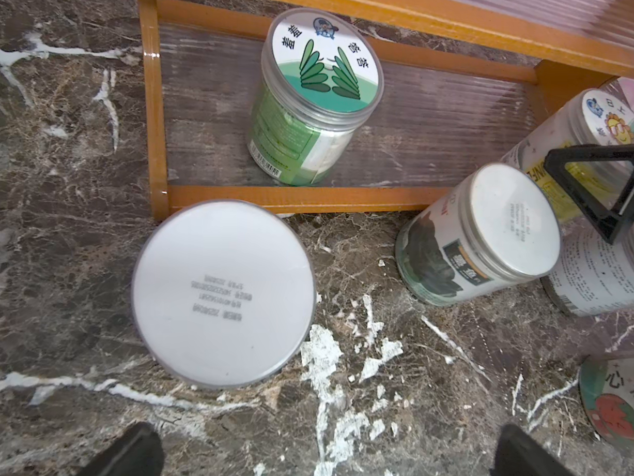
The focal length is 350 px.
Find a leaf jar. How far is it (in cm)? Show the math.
Location: (320, 93)
Opposite edges: (259, 90), (374, 108)
Span in the image = sqrt((374 - 259)**2 + (108 - 90)**2) = 116 px
Real span ~ 7.7 cm
Distance = focal length * real span / span in the image = 350 * 7.7 / 116 = 23.2 cm
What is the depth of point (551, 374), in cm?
34.6
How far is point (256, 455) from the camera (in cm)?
23.1
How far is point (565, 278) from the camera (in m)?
0.36
